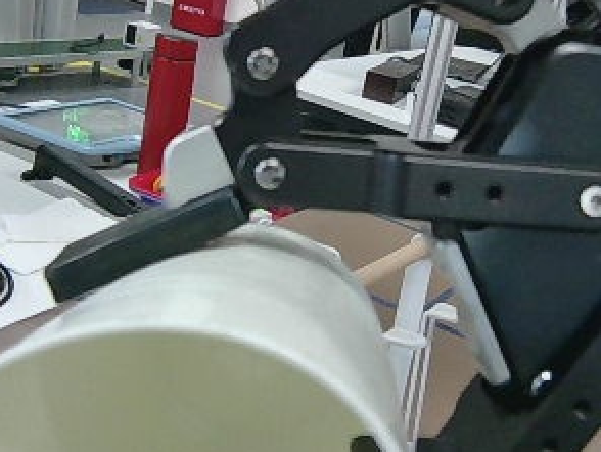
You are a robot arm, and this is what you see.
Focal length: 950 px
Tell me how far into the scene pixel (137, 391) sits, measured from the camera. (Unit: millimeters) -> About 211 millimeters from the camera.
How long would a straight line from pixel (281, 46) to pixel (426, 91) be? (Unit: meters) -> Just about 1.24 meters.
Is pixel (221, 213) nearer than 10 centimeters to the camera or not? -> No
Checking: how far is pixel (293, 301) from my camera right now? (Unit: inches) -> That's 7 inches.
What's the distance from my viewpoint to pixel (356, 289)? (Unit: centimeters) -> 20 centimeters, roughly.
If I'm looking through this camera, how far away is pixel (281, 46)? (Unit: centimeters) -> It's 16 centimeters away.
